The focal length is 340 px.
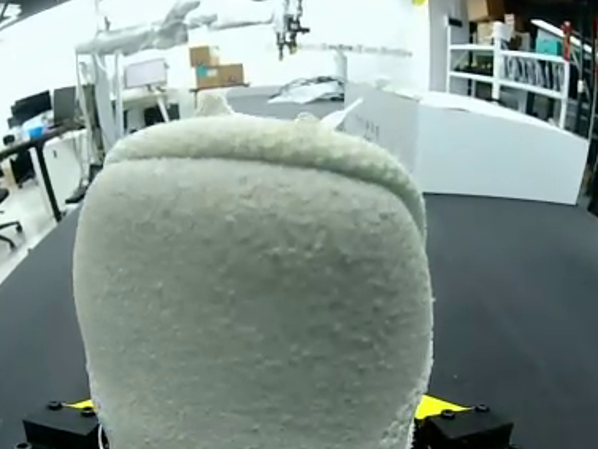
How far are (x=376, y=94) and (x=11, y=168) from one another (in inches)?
180.50

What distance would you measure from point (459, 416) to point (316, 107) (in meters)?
1.109

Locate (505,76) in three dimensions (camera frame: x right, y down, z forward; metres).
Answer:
(2.375, -1.773, 3.073)

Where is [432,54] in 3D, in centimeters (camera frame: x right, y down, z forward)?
(195.2, -251.7, 418.5)

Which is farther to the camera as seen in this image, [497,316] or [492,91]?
[492,91]

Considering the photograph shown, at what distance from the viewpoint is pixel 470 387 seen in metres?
0.131

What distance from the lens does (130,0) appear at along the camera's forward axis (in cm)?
142.2

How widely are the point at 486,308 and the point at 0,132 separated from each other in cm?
530.6

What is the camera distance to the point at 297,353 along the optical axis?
4.6 centimetres

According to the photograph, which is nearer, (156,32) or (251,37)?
(156,32)

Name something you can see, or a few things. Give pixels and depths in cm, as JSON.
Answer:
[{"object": "shoe", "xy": [254, 343], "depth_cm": 4.6}]

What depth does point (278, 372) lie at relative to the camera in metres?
0.046

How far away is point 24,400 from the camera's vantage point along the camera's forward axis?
0.110m

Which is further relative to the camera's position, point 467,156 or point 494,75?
point 494,75

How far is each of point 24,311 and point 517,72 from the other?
4.138 meters

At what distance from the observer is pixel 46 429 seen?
5.2 centimetres

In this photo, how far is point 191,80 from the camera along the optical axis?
3.836 m

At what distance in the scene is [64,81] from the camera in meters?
3.427
